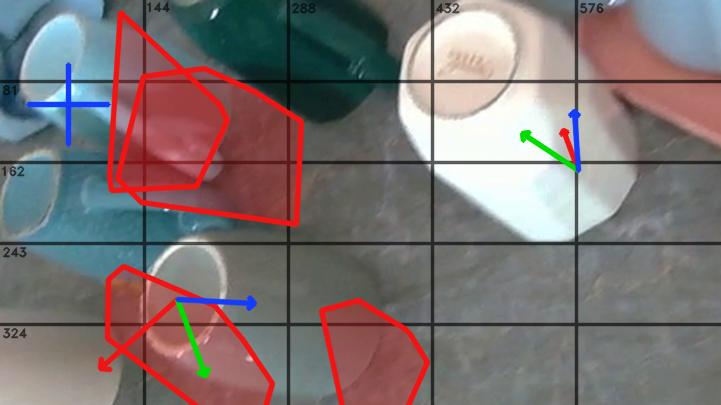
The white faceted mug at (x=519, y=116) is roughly 7.3 cm across.
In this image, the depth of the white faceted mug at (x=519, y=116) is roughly 23.9 cm.
